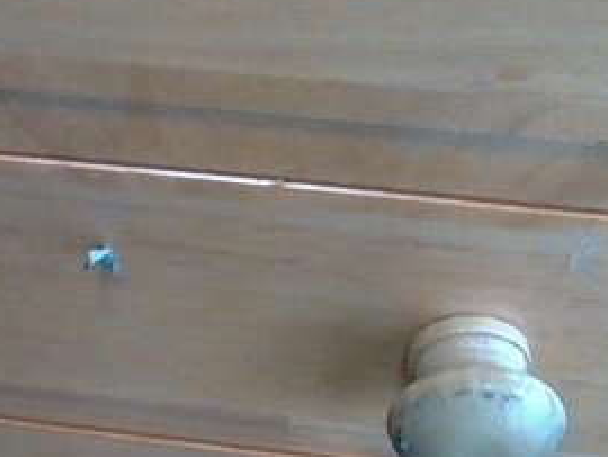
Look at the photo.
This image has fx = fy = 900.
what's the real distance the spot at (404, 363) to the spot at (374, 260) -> Close to 2.4 cm.
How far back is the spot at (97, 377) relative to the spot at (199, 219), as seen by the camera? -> By about 2.8 cm.
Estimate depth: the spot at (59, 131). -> I'd say 11.5 cm.
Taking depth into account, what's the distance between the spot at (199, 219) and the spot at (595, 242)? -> I'd say 5.2 cm.
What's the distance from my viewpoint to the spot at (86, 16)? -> 10.3 cm from the camera.
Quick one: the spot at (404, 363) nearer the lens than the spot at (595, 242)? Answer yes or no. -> no
